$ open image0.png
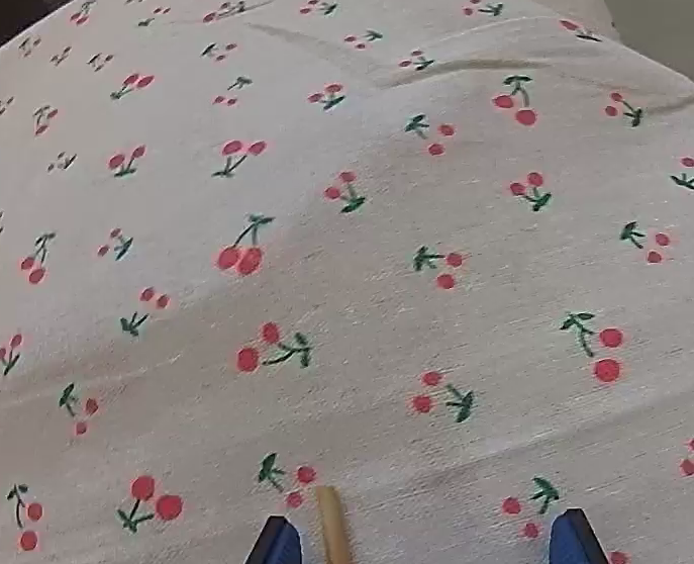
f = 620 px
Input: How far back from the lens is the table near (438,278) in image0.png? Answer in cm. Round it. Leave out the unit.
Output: 15
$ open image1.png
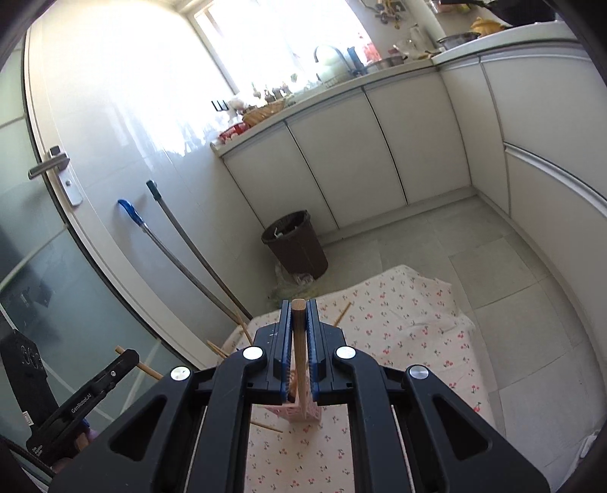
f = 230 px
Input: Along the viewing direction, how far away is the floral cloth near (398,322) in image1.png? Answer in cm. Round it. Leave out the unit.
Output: 44
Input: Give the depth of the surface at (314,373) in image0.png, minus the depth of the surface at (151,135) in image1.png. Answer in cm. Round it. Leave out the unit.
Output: -59
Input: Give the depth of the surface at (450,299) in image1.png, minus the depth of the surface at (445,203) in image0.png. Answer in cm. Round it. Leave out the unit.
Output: 30
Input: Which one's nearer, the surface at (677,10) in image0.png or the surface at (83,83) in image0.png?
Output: surface at (83,83) in image0.png
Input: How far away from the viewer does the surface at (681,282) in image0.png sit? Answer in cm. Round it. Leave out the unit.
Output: 14
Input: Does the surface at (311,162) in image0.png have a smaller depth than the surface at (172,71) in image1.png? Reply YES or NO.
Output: YES
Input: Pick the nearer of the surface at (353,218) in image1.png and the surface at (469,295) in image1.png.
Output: surface at (469,295) in image1.png
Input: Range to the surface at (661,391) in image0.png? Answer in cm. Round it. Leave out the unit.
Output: 12
